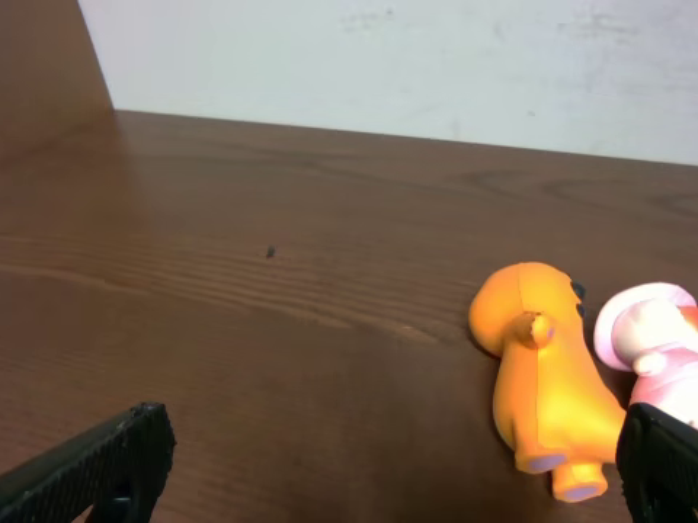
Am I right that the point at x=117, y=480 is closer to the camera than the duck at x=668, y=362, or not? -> Yes.
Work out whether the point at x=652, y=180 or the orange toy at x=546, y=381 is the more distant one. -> The point at x=652, y=180.
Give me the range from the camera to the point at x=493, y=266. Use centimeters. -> 38.7 centimeters.
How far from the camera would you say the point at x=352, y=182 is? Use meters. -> 0.514 meters.
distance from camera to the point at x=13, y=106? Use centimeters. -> 57.7 centimeters.
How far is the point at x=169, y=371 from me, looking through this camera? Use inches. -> 12.3 inches.
